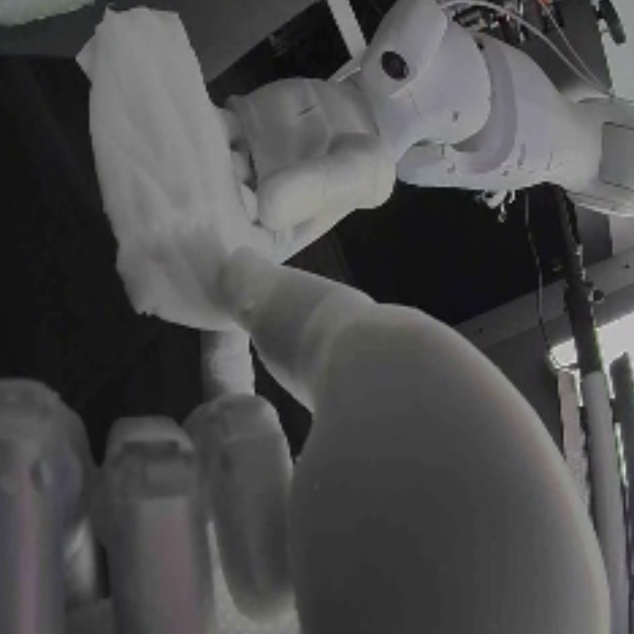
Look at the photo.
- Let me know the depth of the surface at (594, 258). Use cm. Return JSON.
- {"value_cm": 236}
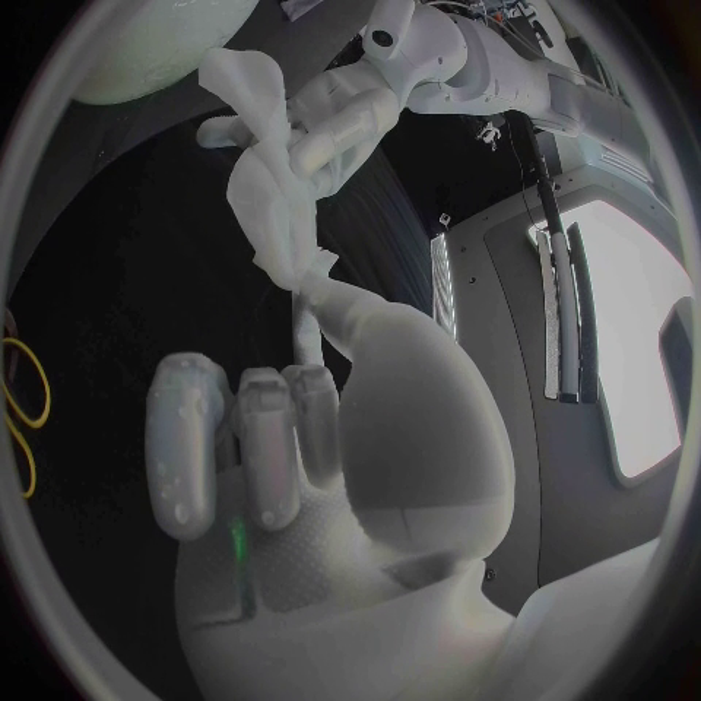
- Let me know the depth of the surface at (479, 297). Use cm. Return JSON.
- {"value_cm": 160}
